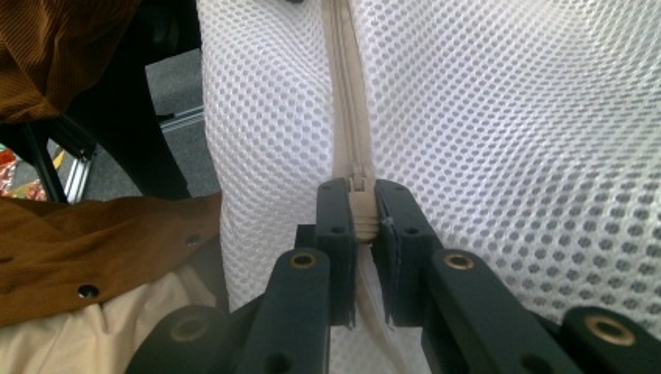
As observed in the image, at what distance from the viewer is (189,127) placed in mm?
1340

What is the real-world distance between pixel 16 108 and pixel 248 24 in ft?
0.84

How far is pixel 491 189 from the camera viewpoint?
116mm

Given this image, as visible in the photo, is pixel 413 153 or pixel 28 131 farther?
pixel 28 131

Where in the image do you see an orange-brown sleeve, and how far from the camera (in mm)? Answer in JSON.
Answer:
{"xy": [78, 240], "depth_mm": 299}

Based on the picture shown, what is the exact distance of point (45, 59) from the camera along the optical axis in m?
0.23

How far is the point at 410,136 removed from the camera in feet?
0.42

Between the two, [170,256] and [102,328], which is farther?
[170,256]

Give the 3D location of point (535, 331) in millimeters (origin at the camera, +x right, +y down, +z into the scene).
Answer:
(31, 22, 50)

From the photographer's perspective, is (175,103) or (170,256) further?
(175,103)

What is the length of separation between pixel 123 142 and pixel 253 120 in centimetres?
34.4

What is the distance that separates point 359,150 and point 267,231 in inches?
1.97

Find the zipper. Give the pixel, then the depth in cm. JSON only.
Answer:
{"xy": [343, 94], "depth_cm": 12.4}

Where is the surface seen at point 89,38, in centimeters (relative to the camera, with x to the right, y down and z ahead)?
(-16.8, -10.3, 23.5)

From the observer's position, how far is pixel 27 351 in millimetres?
235

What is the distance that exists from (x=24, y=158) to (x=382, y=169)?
4.802 ft

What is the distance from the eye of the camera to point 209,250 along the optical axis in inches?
13.31

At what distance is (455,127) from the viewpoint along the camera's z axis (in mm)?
136

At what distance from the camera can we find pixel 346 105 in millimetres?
121
